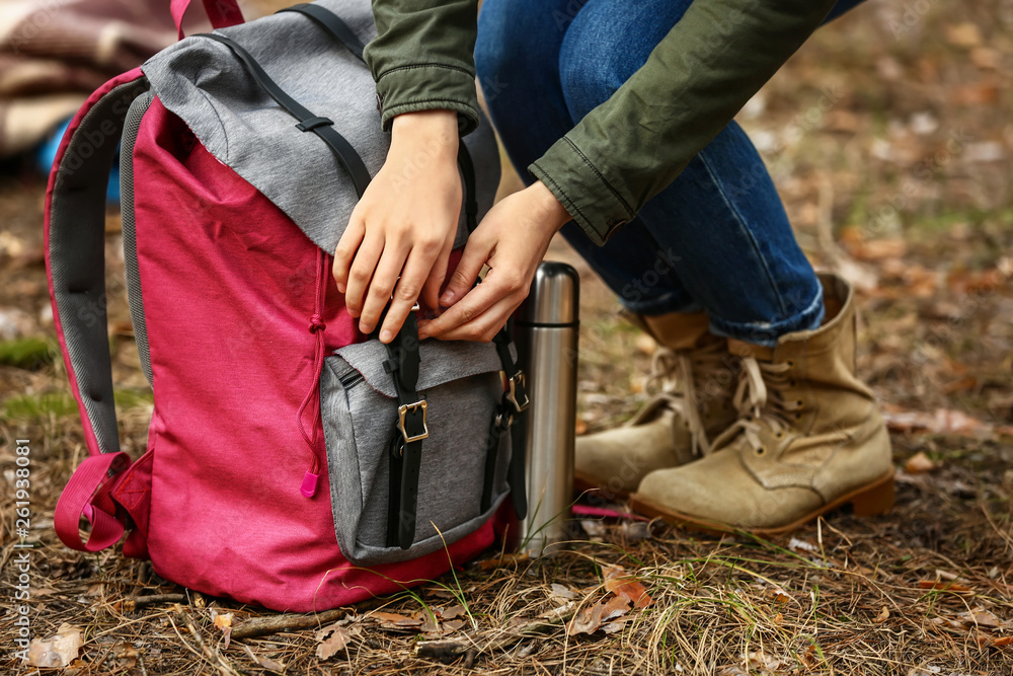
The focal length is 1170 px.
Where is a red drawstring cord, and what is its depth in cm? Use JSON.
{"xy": [318, 365], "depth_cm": 93.8}
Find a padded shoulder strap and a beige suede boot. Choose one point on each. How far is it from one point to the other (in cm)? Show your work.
Padded shoulder strap: at (85, 253), depth: about 106.7 cm
Beige suede boot: at (786, 438), depth: about 116.0 cm
Gap in the image plane: about 68.4 cm
Depth gap = 116.0 - 106.7 = 9.3 cm
Distance = sqrt(gap in the image plane^2 + depth gap^2) = sqrt(68.4^2 + 9.3^2) = 69.0 cm
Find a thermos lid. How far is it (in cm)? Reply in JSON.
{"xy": [552, 296], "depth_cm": 106.0}
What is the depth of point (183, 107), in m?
0.93
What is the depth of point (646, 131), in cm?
93.1
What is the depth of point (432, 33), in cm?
94.5
